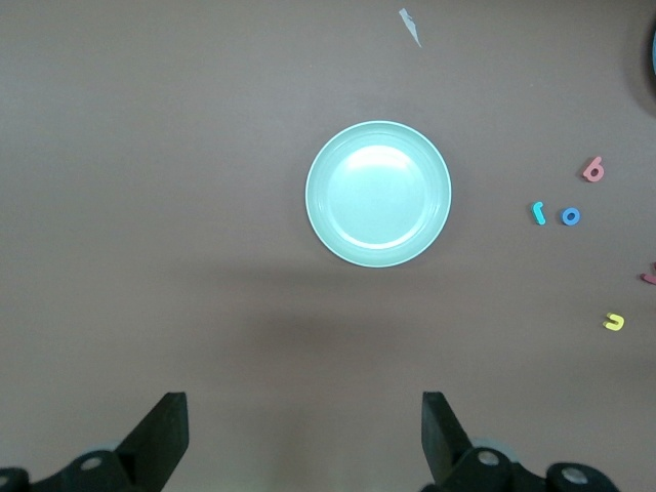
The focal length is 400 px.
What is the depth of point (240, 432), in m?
0.625
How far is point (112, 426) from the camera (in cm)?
62.5
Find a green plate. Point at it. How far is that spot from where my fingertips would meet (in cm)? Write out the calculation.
Where the fingertips would meet: at (306, 400), depth ≈ 16.4 cm
Green plate: at (379, 181), depth ≈ 55.5 cm
Forward = object depth - fingertip depth = 55.5 - 16.4 = 39.1 cm
Right of the fingertips ≈ 7.8 cm
Down from the fingertips ≈ -15.8 cm
Total distance = sqrt(forward^2 + right^2 + down^2) = sqrt(39.1^2 + 7.8^2 + (-15.8)^2) = 42.9 cm
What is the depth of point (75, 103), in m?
0.543
